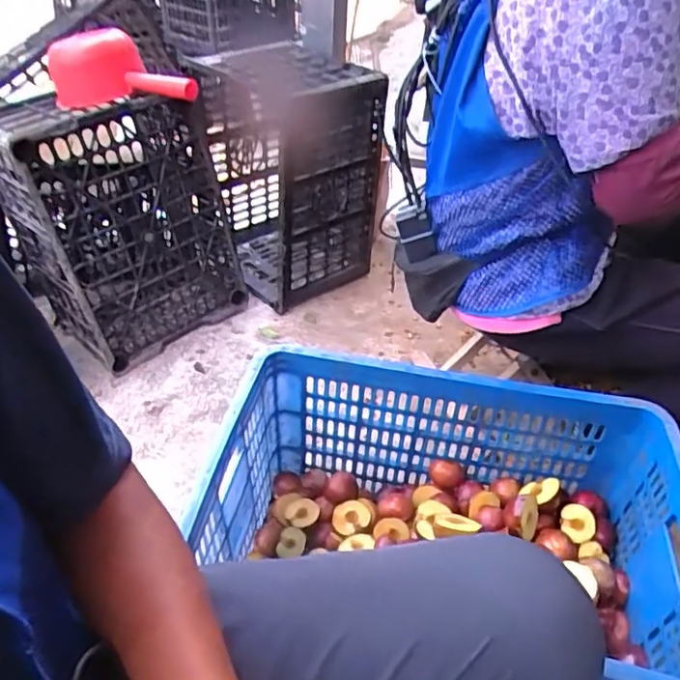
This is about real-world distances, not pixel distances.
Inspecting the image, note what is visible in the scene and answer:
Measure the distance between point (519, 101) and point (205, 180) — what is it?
70.4 centimetres

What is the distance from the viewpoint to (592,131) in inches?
25.87

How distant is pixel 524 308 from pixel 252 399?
0.39m

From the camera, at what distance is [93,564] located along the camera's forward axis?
0.37 m

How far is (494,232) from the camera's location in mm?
797

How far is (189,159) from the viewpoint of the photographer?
1.17m

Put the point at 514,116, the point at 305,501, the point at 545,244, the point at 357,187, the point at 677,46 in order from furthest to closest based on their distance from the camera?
the point at 357,187, the point at 305,501, the point at 545,244, the point at 514,116, the point at 677,46

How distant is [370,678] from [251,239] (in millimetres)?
1329

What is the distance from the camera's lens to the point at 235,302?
132.9 cm

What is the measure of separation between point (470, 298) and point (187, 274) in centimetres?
67.3

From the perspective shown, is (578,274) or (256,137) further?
(256,137)

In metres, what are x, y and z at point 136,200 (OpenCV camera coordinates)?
(-0.388, -0.266, 1.140)

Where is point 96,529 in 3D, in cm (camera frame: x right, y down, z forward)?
(-15.2, 11.8, 37.3)

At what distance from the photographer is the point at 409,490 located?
2.981 ft

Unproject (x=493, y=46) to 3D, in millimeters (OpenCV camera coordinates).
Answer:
(181, -346, 706)

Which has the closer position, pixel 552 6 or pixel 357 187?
pixel 552 6

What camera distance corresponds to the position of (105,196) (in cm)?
109.6

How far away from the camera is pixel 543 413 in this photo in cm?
79.1

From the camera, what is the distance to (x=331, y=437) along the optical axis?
900 millimetres

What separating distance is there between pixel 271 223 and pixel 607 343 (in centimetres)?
103.1

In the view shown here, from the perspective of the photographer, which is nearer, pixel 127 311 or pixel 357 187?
pixel 127 311

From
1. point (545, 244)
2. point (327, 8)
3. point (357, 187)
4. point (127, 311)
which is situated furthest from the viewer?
point (327, 8)

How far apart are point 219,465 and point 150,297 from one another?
67.9 centimetres
